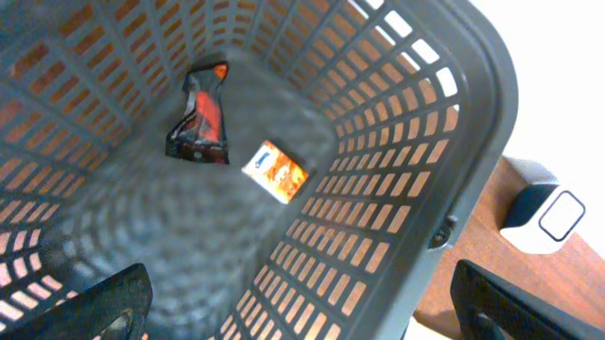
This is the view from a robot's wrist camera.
The side of the gripper that the dark packet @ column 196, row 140 is on is the left.
Looking down the gripper's axis, the fingertips are behind the dark packet by 28.7 centimetres.
